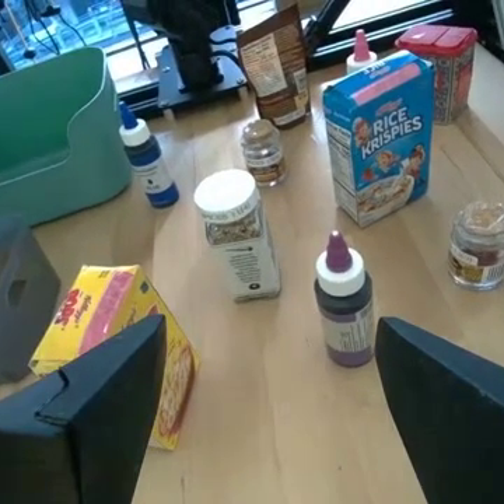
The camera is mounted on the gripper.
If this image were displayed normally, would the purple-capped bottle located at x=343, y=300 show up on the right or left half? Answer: Right
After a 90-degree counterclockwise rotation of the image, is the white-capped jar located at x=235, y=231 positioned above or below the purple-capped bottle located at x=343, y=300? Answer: Below
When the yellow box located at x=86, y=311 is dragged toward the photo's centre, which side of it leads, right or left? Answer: Right
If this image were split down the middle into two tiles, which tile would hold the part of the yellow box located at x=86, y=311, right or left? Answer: Left
